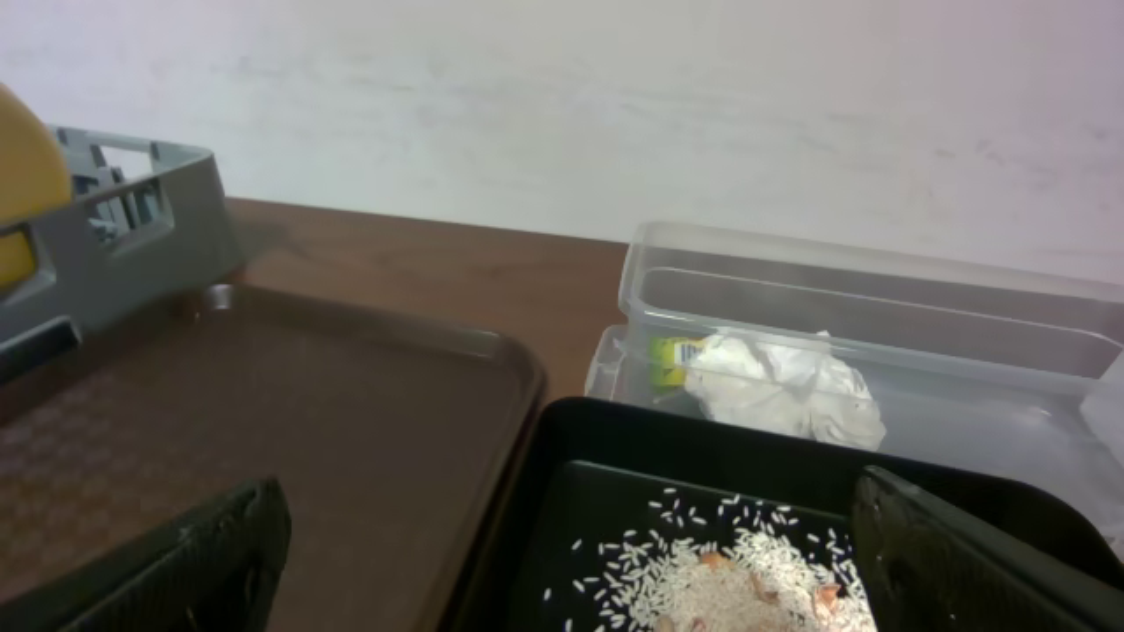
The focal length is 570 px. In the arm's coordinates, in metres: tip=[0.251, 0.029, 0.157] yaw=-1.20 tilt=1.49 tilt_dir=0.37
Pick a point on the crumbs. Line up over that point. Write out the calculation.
Crumbs: at (738, 571)
Going straight down, the gripper lands: below the image
Offset right in the image ≈ 0.095 m
Offset up in the image ≈ 0.115 m
Image right, in the arm's axes = (cos(yaw), sin(yaw)) = (cos(-1.20), sin(-1.20)) = (0.362, -0.932)
Image up, in the arm's axes = (-sin(yaw), cos(yaw)) = (0.932, 0.362)
Move = offset right * image right + offset up * image up = 0.095 * (0.362, -0.932) + 0.115 * (0.932, 0.362) = (0.142, -0.047) m
New position = tip + move = (0.251, 0.029) + (0.142, -0.047) = (0.393, -0.018) m
Length of the move = sqrt(0.142^2 + (-0.047)^2) = 0.150 m
Already lined up (within 0.02 m)? 0.150 >= 0.02, so no
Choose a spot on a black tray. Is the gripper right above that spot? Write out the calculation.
Black tray: at (598, 438)
Going straight down, the gripper lands: below the image
Offset right in the image ≈ 0.028 m
Offset up in the image ≈ 0.185 m
Image right, in the arm's axes = (cos(yaw), sin(yaw)) = (cos(-1.20), sin(-1.20)) = (0.362, -0.932)
Image up, in the arm's axes = (-sin(yaw), cos(yaw)) = (0.932, 0.362)
Move = offset right * image right + offset up * image up = 0.028 * (0.362, -0.932) + 0.185 * (0.932, 0.362) = (0.183, 0.041) m
New position = tip + move = (0.251, 0.029) + (0.183, 0.041) = (0.434, 0.070) m
Length of the move = sqrt(0.183^2 + 0.041^2) = 0.188 m
Lined up (within 0.02 m)? 0.188 >= 0.02, so no
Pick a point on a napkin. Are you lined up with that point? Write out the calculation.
Napkin: at (784, 387)
Going straight down, the gripper lands: below the image
Offset right in the image ≈ 0.137 m
Offset up in the image ≈ 0.207 m
Image right, in the arm's axes = (cos(yaw), sin(yaw)) = (cos(-1.20), sin(-1.20)) = (0.362, -0.932)
Image up, in the arm's axes = (-sin(yaw), cos(yaw)) = (0.932, 0.362)
Move = offset right * image right + offset up * image up = 0.137 * (0.362, -0.932) + 0.207 * (0.932, 0.362) = (0.243, -0.053) m
New position = tip + move = (0.251, 0.029) + (0.243, -0.053) = (0.494, -0.024) m
Length of the move = sqrt(0.243^2 + (-0.053)^2) = 0.249 m
Lined up (within 0.02 m)? 0.249 >= 0.02, so no
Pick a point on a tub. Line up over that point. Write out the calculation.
Tub: at (879, 301)
Going straight down, the gripper lands: below the image
Offset right in the image ≈ 0.220 m
Offset up in the image ≈ 0.277 m
Image right, in the arm's axes = (cos(yaw), sin(yaw)) = (cos(-1.20), sin(-1.20)) = (0.362, -0.932)
Image up, in the arm's axes = (-sin(yaw), cos(yaw)) = (0.932, 0.362)
Move = offset right * image right + offset up * image up = 0.220 * (0.362, -0.932) + 0.277 * (0.932, 0.362) = (0.338, -0.105) m
New position = tip + move = (0.251, 0.029) + (0.338, -0.105) = (0.589, -0.076) m
Length of the move = sqrt(0.338^2 + (-0.105)^2) = 0.354 m
Already lined up (within 0.02 m)? 0.354 >= 0.02, so no
